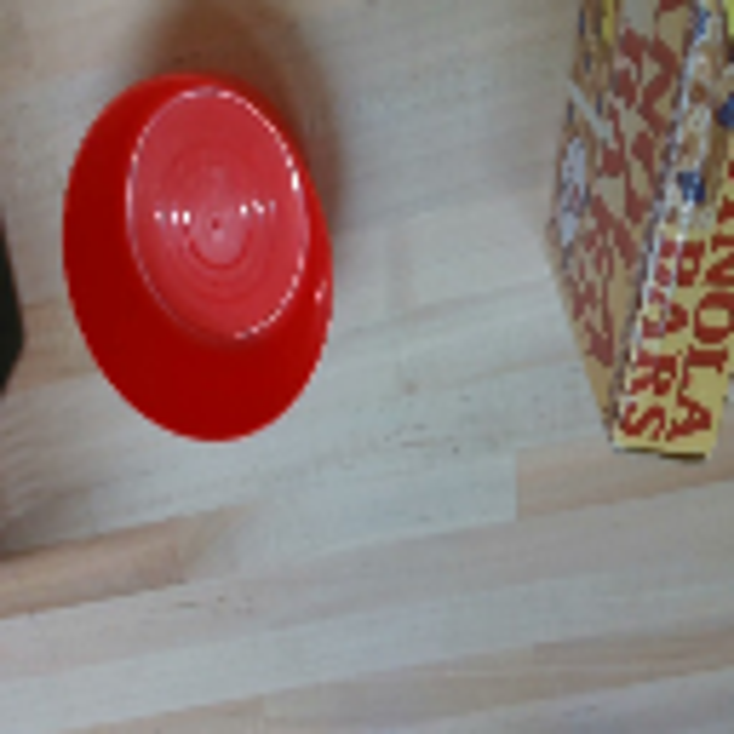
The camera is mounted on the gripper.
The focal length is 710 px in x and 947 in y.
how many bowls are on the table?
one

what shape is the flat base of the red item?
round

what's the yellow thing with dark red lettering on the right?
a box of granola bars

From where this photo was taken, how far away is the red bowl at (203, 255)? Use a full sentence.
The red bowl at (203, 255) appears at a camera distance of 362 mm.

